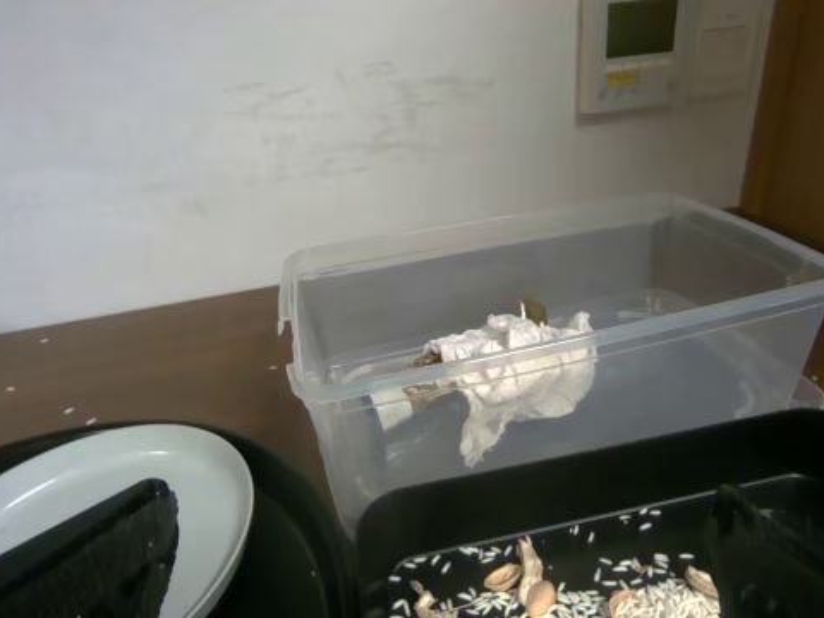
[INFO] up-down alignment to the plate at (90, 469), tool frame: down: 0.170 m
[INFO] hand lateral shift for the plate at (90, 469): left: 0.224 m
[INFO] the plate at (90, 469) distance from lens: 0.354 m
